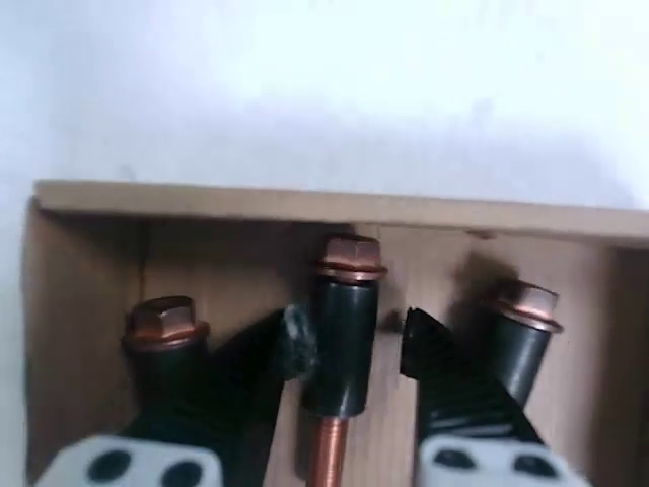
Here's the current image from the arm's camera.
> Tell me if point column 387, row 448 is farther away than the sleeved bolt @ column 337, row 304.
Yes
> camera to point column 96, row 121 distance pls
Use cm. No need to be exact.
About 12 cm.
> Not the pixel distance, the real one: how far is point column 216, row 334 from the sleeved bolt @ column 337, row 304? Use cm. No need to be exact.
About 4 cm apart.
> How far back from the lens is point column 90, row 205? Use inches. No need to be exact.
About 3 in from the camera.
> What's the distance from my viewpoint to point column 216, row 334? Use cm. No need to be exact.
Estimated at 13 cm.
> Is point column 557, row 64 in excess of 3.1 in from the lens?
Yes
